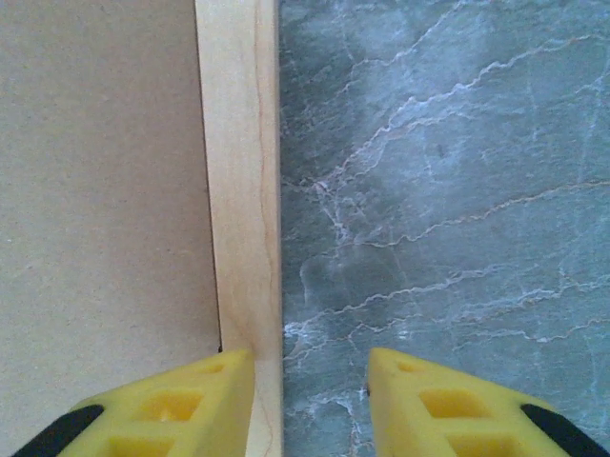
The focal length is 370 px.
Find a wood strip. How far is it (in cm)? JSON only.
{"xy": [235, 30], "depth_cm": 7.3}
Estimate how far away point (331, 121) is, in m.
0.093
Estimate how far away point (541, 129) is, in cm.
9.4
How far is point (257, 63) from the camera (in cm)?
7.5
